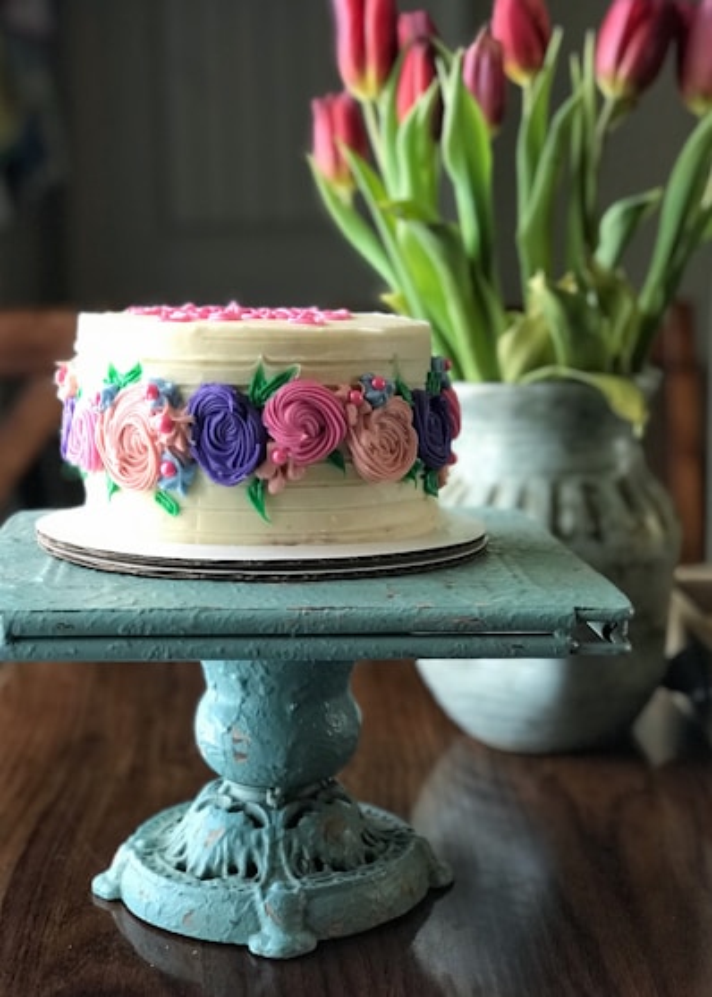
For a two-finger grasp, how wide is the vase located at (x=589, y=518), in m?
0.17 metres wide.
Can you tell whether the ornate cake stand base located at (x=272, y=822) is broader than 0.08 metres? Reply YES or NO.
YES
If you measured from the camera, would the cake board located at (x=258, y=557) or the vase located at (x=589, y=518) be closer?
the cake board
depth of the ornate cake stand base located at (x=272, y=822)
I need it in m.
Roughly 1.26 metres from the viewpoint.
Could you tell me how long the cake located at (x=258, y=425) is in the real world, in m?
Around 0.22 metres, longest side.
